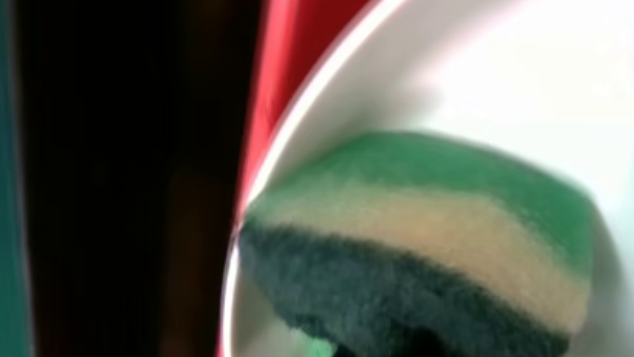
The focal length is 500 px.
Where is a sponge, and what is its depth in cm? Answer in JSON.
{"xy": [416, 234], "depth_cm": 8.1}
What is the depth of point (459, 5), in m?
0.070
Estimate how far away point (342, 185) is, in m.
0.082
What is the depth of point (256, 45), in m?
0.093
